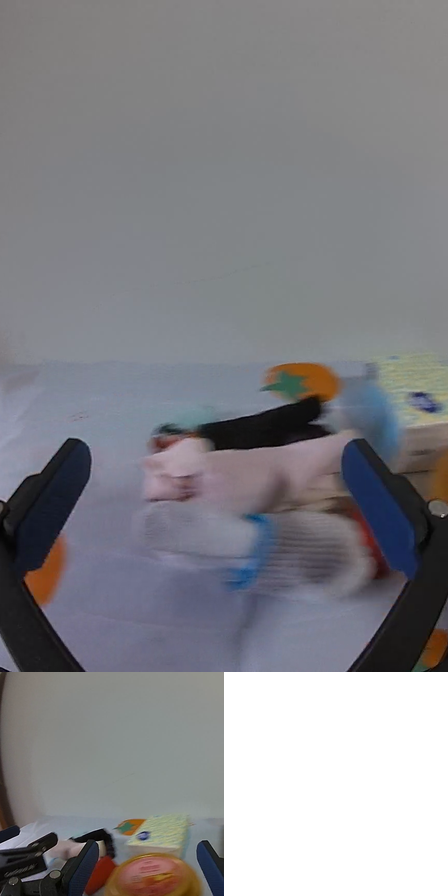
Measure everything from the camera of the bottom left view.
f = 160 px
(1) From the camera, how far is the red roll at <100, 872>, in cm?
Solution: The red roll at <100, 872> sits about 22.6 cm away.
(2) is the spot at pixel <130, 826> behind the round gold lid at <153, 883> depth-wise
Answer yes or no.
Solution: Yes.
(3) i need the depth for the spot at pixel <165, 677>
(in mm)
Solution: 319 mm from the camera.
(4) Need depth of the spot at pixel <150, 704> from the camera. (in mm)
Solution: It's 360 mm away.
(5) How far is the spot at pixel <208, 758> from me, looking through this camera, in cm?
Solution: It's about 32.9 cm away.
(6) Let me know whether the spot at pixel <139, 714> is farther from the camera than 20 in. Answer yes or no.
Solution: No.
